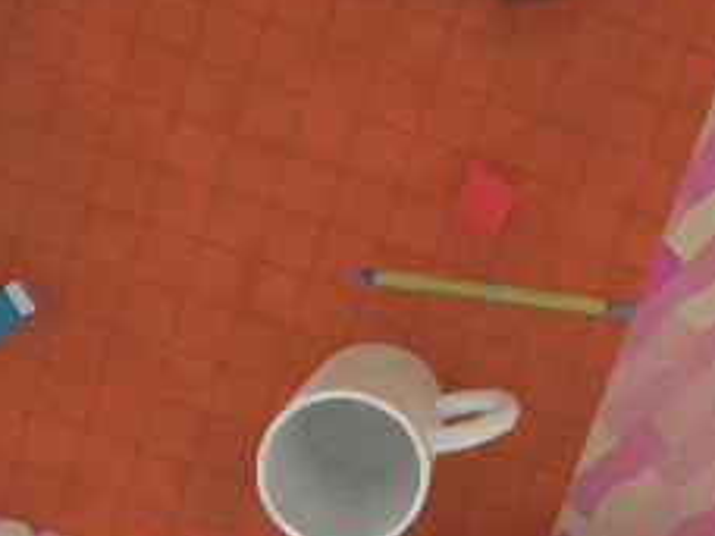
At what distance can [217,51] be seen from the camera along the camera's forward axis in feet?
1.325

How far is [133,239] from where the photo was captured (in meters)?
0.423

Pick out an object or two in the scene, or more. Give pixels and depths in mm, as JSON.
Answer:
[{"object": "pen", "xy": [497, 293], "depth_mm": 389}, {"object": "block", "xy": [484, 199], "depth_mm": 370}, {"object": "mug", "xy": [362, 449], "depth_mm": 414}]

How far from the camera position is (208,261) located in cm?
41.8

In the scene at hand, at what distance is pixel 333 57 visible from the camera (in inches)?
15.56

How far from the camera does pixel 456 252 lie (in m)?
0.398

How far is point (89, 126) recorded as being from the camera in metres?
0.419
